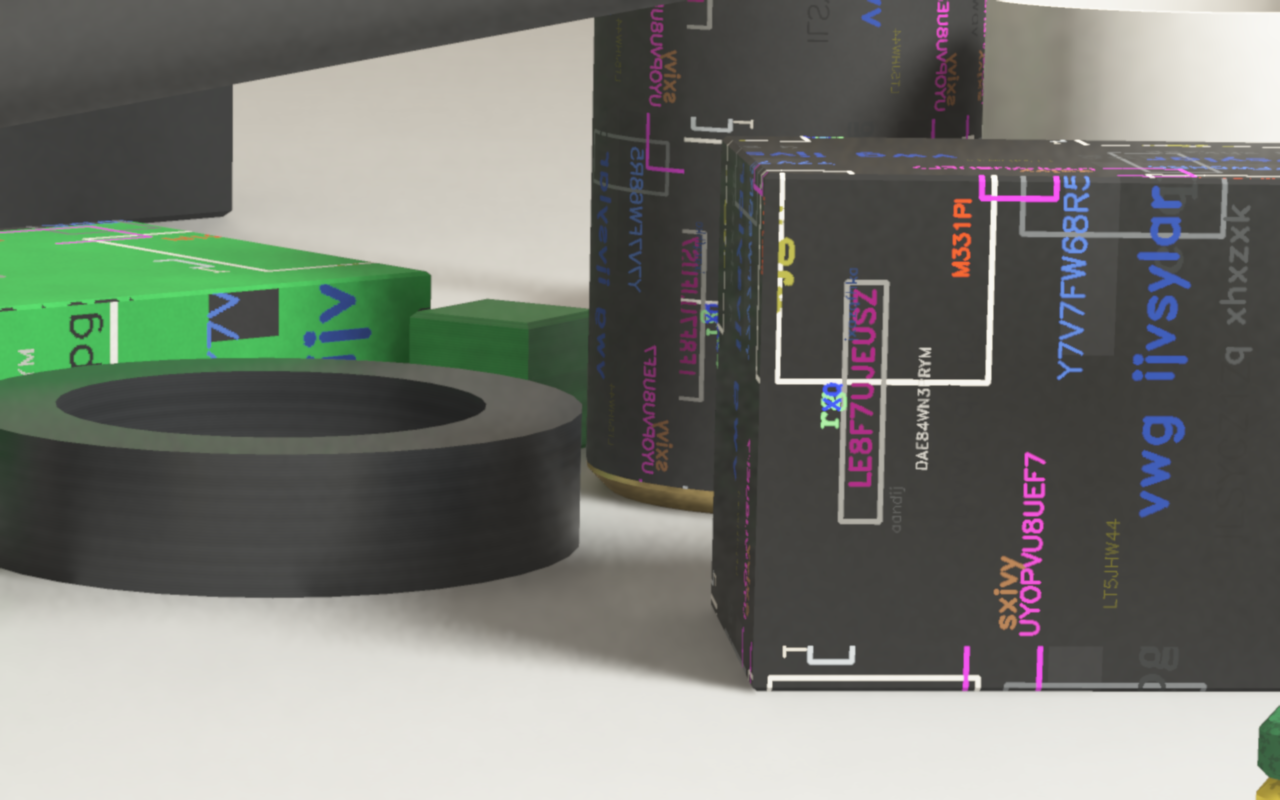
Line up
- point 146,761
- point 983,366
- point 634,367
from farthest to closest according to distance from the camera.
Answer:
point 634,367, point 983,366, point 146,761

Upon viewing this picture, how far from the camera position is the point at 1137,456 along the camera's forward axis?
618 millimetres

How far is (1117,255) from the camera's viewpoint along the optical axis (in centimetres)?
61.3

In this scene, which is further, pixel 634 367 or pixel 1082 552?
pixel 634 367

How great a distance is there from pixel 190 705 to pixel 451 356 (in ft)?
0.74

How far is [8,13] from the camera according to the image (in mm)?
583

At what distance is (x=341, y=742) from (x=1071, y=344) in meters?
0.12

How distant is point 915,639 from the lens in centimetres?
61.9

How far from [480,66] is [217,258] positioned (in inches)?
40.00

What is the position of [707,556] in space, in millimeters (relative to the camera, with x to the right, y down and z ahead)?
(12, 27, 724)

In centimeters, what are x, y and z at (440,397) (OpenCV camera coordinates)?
(-3.6, 0.0, 75.6)

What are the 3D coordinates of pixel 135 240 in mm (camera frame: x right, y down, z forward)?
(-107, -34, 877)

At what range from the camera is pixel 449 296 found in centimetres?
106.5

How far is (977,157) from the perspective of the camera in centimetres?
63.8

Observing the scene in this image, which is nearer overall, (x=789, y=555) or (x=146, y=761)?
(x=146, y=761)

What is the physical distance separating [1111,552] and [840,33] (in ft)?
0.52

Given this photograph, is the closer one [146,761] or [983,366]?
[146,761]

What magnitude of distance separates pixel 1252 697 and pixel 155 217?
645 millimetres

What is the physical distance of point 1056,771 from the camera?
0.57m

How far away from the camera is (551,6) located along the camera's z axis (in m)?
0.60

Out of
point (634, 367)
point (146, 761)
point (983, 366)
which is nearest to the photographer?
point (146, 761)

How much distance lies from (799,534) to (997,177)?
61 mm

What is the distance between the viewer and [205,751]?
1.888ft
